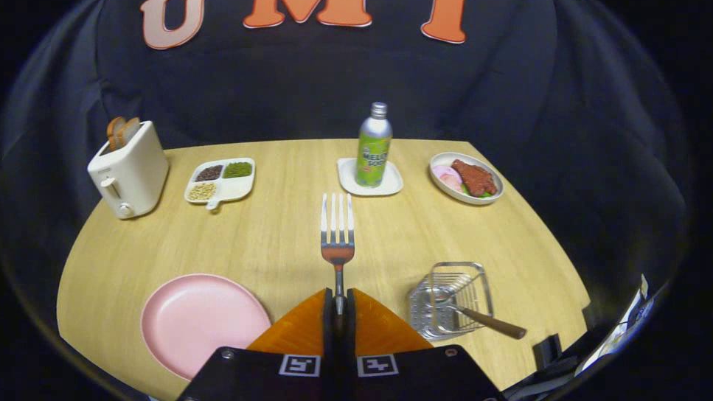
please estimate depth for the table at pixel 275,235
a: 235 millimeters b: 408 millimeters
b
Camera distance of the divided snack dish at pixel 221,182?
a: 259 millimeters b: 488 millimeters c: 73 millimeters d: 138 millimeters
b
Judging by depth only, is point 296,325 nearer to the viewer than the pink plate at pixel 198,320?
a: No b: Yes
b
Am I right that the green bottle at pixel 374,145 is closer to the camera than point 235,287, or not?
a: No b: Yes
a
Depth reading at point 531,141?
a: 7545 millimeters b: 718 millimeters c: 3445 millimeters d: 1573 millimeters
b
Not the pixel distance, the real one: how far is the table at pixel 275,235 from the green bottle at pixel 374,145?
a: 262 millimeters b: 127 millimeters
a
